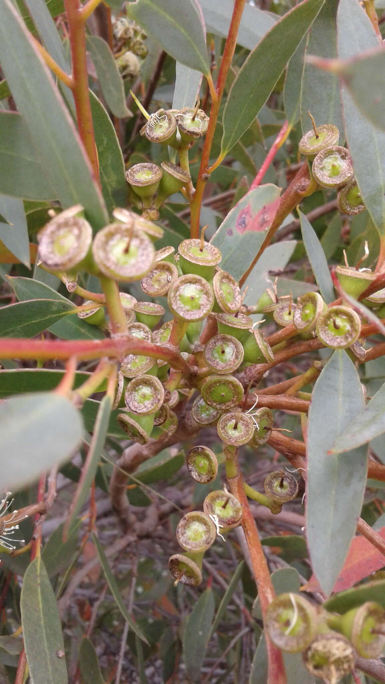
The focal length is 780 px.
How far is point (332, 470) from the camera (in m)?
0.184
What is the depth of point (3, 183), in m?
0.198
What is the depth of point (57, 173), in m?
0.165
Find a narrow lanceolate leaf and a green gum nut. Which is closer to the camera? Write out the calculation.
Narrow lanceolate leaf: at (333, 471), depth: about 18.4 cm
Green gum nut: at (66, 242), depth: about 15.1 cm
Depths: 15.1 < 18.4
Closer to the camera: green gum nut
